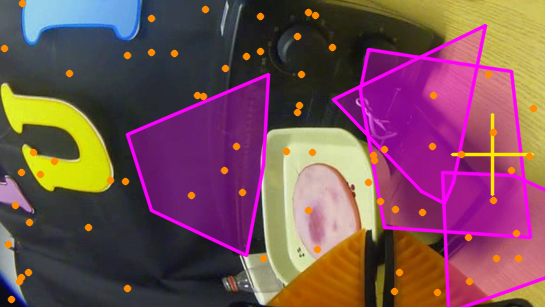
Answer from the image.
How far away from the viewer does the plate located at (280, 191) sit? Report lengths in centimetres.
approximately 26.5 cm
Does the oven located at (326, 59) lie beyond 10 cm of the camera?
yes
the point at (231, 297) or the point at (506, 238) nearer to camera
the point at (506, 238)
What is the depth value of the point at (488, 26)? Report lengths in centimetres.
approximately 16.7 cm
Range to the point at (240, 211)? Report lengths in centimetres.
approximately 32.5 cm
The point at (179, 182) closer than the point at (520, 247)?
no
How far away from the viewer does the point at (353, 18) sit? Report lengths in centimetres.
approximately 19.1 cm
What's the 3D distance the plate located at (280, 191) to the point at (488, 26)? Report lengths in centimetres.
approximately 24.2 cm
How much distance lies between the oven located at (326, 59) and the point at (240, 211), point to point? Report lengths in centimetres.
approximately 20.8 cm
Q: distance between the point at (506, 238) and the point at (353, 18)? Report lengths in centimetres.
approximately 24.4 cm
